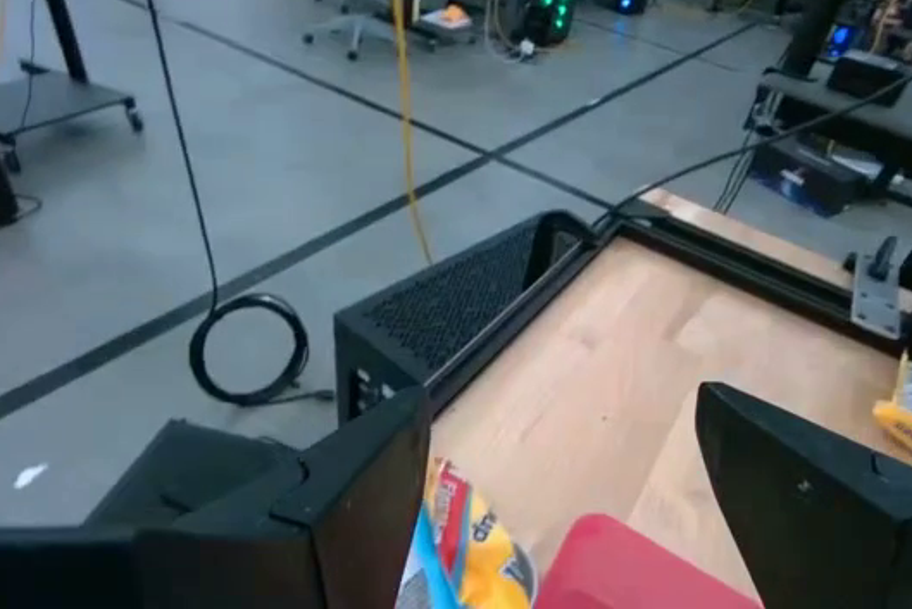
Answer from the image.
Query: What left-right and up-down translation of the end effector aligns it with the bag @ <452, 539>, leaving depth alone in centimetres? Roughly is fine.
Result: 3 centimetres left, 11 centimetres down
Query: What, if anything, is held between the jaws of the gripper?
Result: Nothing is held.
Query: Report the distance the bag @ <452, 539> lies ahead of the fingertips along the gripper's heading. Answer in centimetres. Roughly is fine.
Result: about 9 centimetres
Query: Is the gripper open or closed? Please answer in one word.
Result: Open
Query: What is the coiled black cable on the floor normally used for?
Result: It is normally used to carry electrical power or signals between devices.
